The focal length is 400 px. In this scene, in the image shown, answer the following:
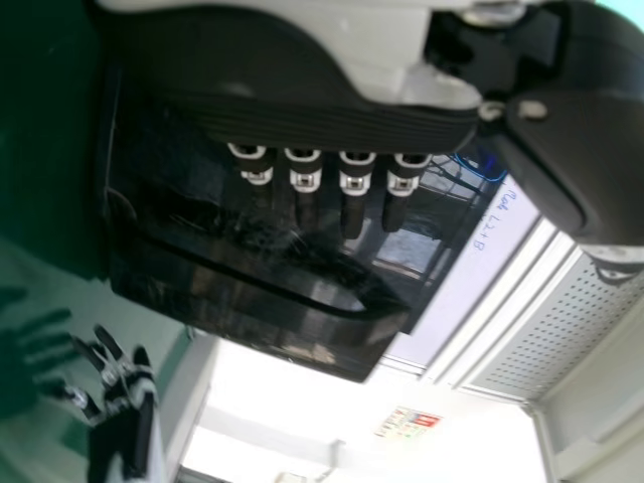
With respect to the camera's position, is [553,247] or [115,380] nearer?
[115,380]

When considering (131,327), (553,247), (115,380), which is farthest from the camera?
(553,247)

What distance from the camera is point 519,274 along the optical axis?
64.8cm

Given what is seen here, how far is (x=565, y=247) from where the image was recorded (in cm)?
61.4

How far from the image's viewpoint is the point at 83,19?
0.17 metres

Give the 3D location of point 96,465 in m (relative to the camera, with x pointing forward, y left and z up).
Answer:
(0.235, 0.179, -0.178)

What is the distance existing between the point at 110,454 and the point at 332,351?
18.8cm

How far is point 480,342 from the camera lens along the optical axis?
2.340ft

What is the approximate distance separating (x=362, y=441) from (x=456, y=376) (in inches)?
13.81

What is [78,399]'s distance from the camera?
0.891 ft

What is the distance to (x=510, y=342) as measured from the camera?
712 millimetres

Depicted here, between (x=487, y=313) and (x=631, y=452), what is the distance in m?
0.39

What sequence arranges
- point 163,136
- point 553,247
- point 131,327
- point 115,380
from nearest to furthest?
point 163,136 → point 115,380 → point 131,327 → point 553,247

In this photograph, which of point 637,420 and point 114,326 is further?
point 637,420

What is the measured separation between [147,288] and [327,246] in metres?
0.15

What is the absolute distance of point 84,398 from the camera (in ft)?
0.91

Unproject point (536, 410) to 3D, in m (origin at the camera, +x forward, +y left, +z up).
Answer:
(0.775, -0.472, -0.409)

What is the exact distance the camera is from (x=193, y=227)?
237mm

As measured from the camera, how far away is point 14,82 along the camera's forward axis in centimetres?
13.8

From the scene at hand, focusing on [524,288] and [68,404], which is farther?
[524,288]

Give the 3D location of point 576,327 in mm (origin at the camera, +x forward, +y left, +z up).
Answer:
(688, -494, -192)

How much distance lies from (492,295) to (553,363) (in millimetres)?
264

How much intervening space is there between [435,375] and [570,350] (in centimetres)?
29.7
